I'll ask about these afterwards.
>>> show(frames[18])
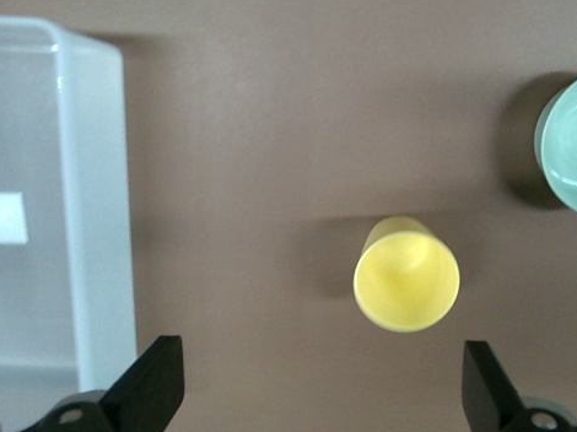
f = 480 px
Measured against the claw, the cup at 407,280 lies right.
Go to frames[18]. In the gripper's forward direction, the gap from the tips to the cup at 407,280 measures 256mm.
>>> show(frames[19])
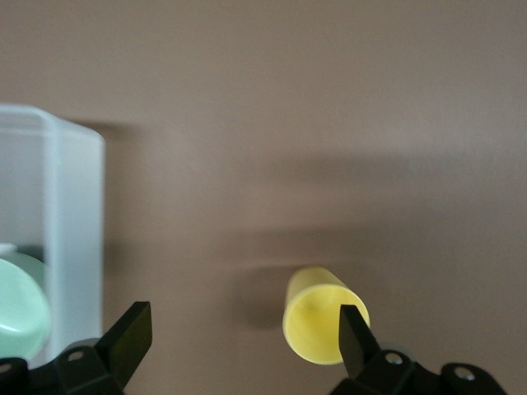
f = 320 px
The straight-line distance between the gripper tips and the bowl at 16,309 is 336mm.
